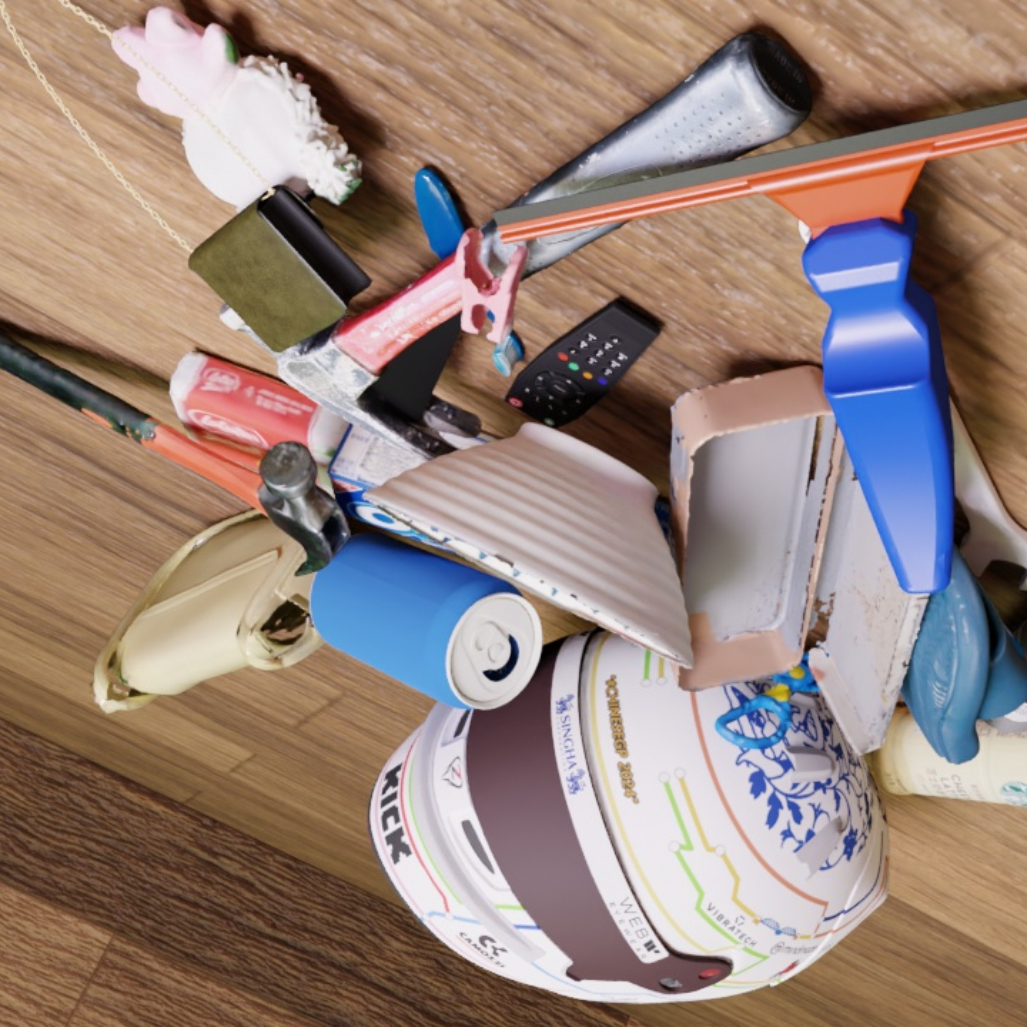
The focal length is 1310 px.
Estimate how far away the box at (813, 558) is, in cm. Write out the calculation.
Endpoints: (820, 372), (840, 728)
Actual size ≈ 17.3 cm
Size in the image = sqrt((840 - 820)^2 + (728 - 372)^2) = 357 px
Depth = focal length * actual size / size in the image = 1310 * 17.3 / 357 = 63.5 cm
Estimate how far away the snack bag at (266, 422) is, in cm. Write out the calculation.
Endpoints: (170, 378), (337, 448)
Actual size ≈ 11.2 cm
Size in the image = sqrt((337 - 170)^2 + (448 - 378)^2) = 181 px
Depth = focal length * actual size / size in the image = 1310 * 11.2 / 181 = 81.1 cm
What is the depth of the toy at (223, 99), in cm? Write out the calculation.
Endpoints: (110, 33), (358, 186)
Actual size ≈ 12.2 cm
Size in the image = sqrt((358 - 110)^2 + (186 - 33)^2) = 291 px
Depth = focal length * actual size / size in the image = 1310 * 12.2 / 291 = 54.9 cm
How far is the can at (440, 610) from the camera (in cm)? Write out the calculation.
Endpoints: (318, 571), (531, 678)
Actual size ≈ 14.5 cm
Size in the image = sqrt((531 - 318)^2 + (678 - 571)^2) = 238 px
Depth = focal length * actual size / size in the image = 1310 * 14.5 / 238 = 79.8 cm
